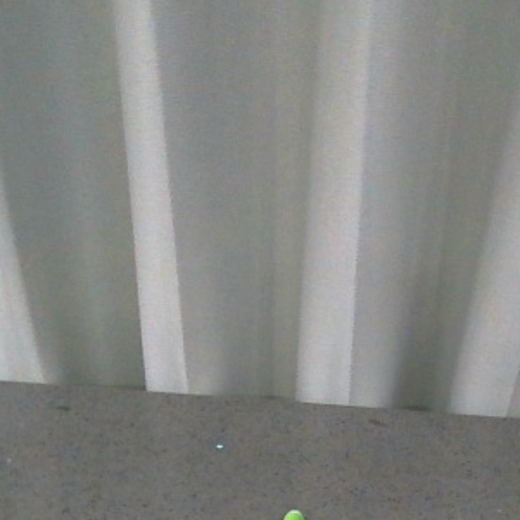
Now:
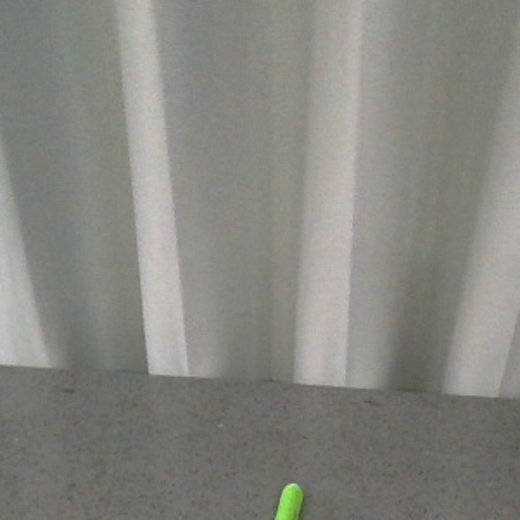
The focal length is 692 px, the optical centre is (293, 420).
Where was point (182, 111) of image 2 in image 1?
[182, 122]
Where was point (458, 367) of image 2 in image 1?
[465, 384]
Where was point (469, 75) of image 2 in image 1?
[479, 86]
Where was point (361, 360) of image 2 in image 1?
[366, 377]
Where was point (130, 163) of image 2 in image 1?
[128, 174]
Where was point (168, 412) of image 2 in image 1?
[166, 431]
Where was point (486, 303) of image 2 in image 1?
[495, 321]
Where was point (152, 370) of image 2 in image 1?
[150, 386]
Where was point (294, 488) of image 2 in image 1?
[296, 515]
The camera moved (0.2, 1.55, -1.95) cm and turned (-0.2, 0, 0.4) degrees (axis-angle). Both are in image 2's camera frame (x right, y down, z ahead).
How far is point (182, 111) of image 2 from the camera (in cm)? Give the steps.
Match in image 1: (182, 122)
Lens distortion: small
Without the rotation = (182, 122) rotated by (0.2, 0, -0.4) degrees = (180, 120)
Parallax in y = 120 - 111 = 9 px, too small to triangulate
Depth ≈ 53.8 cm
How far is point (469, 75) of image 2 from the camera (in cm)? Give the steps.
Match in image 1: (479, 86)
Lens distortion: small
Without the rotation = (479, 86) rotated by (0.2, 0, -0.4) degrees = (477, 82)
Parallax in x = 477 - 469 = 8 px, too small to triangulate
Depth ≈ 53.7 cm
